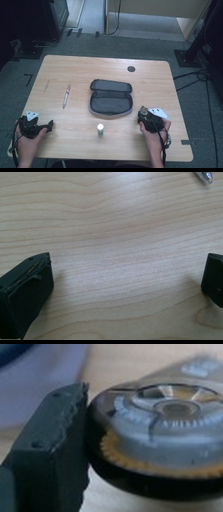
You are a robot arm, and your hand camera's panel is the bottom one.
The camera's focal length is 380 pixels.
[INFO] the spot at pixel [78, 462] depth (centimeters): 9
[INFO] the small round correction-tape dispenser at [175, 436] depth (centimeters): 9
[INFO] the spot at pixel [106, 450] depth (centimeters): 9
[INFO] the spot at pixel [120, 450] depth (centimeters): 9
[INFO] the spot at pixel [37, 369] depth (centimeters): 15
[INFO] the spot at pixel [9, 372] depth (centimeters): 14
